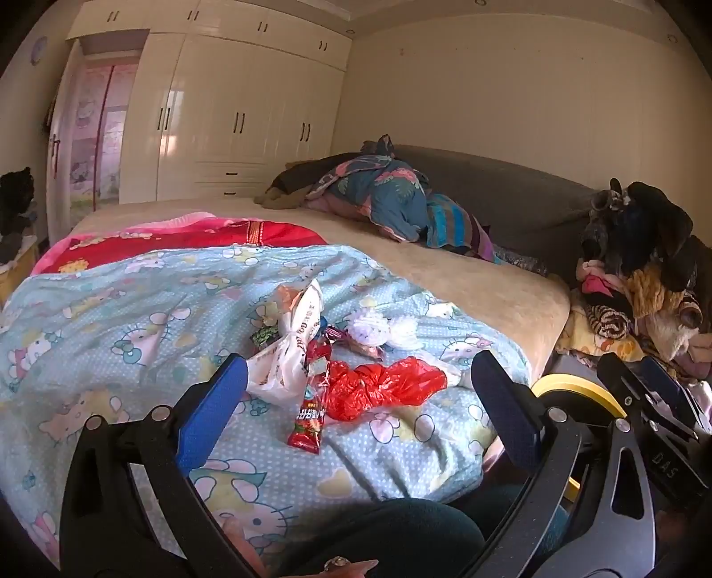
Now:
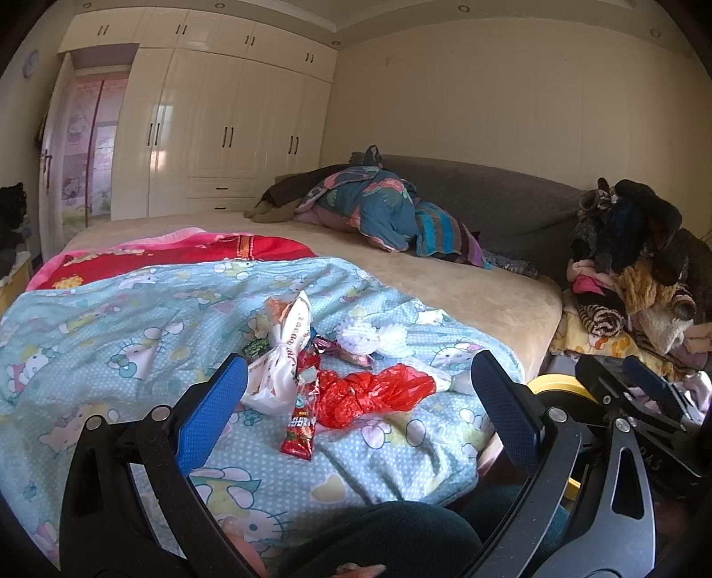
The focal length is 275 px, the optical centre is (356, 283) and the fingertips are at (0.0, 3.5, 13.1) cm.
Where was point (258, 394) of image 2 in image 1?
[266, 384]
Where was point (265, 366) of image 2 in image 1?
[274, 355]
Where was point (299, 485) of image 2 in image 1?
[305, 480]
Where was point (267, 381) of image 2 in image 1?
[276, 371]
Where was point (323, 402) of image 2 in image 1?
[332, 394]
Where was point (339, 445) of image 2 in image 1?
[348, 438]
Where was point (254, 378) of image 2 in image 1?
[262, 367]
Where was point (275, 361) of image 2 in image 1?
[285, 350]
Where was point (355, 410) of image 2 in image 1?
[364, 403]
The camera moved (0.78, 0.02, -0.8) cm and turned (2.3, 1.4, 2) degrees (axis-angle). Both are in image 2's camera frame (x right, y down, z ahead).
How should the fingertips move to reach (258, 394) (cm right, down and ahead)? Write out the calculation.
Match in image 1: (266, 384)
Lens distortion: too large to triangulate
Depth ≈ 23.9 cm
Right of the camera ≈ -9.5 cm
Down from the camera ≈ 10.8 cm
Offset = (right, down, depth) − fingertips = (-9.5, 10.8, 23.9) − (0.0, 3.5, 13.1) = (-9.5, 7.3, 10.8) cm
If I closed now, would that point be between the fingertips? no
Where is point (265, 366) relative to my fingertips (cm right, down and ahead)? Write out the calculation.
Match in image 1: (274, 355)
Lens distortion: small
Corrected for the turn = (274, 355) rotated by (-2.3, -1.4, -2) degrees = (268, 371)
Parallax in y = 371 − 366 = 5 px, too small to triangulate
Depth ≈ 26.7 cm
Right of the camera ≈ -9.4 cm
Down from the camera ≈ 8.7 cm
Offset = (right, down, depth) − fingertips = (-9.4, 8.7, 26.7) − (0.0, 3.5, 13.1) = (-9.4, 5.2, 13.6) cm
If I closed now, would that point be between the fingertips? no
